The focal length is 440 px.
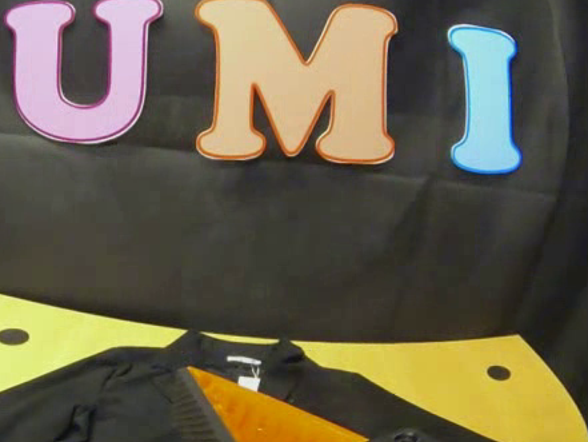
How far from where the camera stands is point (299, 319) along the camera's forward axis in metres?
0.764

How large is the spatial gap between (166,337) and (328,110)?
1.584ft

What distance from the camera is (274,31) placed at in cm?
61.9

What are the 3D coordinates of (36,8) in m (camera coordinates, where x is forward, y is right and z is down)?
(0.566, -0.423, -0.444)

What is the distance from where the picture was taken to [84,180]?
65.6cm

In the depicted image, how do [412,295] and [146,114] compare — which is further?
[412,295]

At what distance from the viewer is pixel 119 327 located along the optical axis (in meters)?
0.639

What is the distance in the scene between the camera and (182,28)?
1.998 feet

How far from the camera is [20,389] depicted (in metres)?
0.393

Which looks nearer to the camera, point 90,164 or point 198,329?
point 90,164

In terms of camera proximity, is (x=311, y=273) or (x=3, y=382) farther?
(x=311, y=273)

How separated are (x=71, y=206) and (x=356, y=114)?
52.4 cm

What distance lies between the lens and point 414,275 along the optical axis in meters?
0.756

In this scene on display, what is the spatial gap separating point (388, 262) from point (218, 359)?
0.341m

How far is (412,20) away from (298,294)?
0.556 meters

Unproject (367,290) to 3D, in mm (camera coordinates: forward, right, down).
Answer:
(756, 142, 137)

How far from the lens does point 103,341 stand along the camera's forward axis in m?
0.584

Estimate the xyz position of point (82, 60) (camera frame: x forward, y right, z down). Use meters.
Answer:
(0.609, -0.345, -0.318)

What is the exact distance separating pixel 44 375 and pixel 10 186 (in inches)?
16.68

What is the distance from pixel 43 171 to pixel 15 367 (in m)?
0.402

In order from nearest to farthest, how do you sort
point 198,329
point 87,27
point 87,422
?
1. point 87,422
2. point 87,27
3. point 198,329

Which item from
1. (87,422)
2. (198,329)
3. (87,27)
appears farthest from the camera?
(198,329)

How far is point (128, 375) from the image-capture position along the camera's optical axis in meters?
0.495
